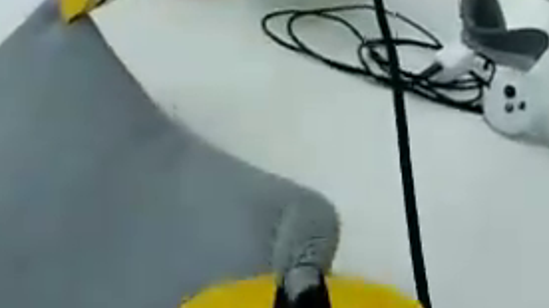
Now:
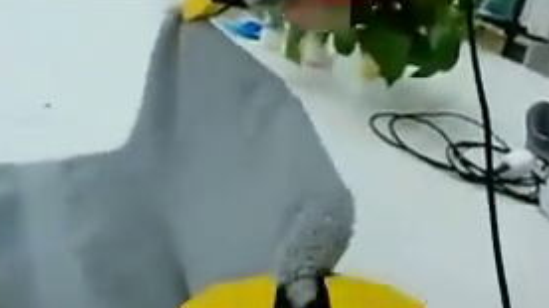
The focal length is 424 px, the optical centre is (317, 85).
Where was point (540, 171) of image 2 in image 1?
[481, 72]
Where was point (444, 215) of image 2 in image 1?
[357, 131]
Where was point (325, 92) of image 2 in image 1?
out of view
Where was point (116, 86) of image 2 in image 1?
out of view
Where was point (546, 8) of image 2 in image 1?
out of view
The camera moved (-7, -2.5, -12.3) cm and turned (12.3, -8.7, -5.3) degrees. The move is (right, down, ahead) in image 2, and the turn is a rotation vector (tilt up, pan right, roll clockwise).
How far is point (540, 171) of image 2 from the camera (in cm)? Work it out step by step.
In image 1: (481, 72)
Lens distortion: too large to triangulate
Estimated depth ≈ 63.8 cm
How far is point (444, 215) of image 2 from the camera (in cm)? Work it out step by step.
In image 1: (357, 131)
Lens distortion: too large to triangulate
Estimated depth ≈ 47.2 cm
